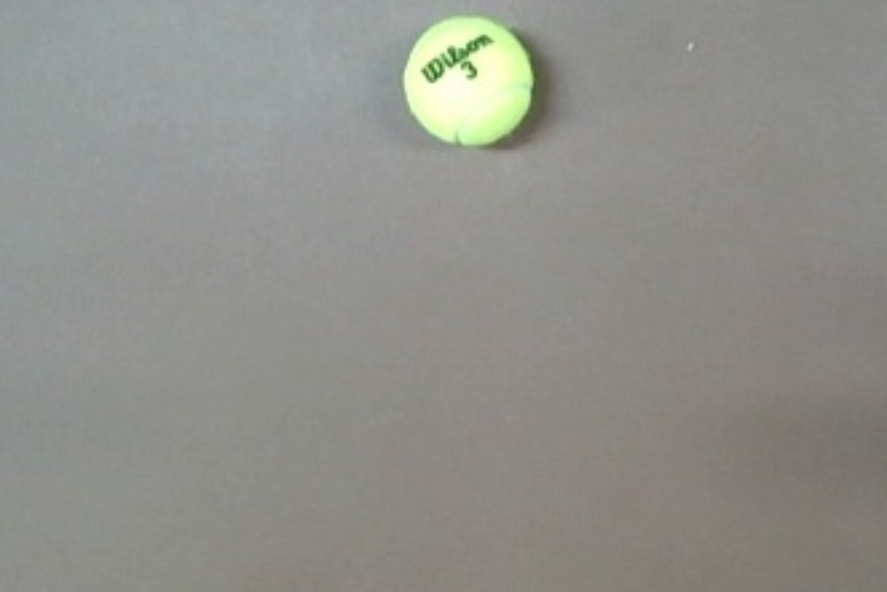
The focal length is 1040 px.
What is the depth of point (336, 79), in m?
0.603
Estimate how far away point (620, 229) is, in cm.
60.4
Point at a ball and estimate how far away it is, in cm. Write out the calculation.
Pixel: (467, 68)
Edge pixels: (468, 17), (468, 145)
Apparent size = 145 - 17 = 128 px
Actual size ≈ 6.7 cm
Distance = focal length · actual size / apparent size = 1040 · 6.7 / 128 = 54.4 cm
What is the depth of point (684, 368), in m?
0.613
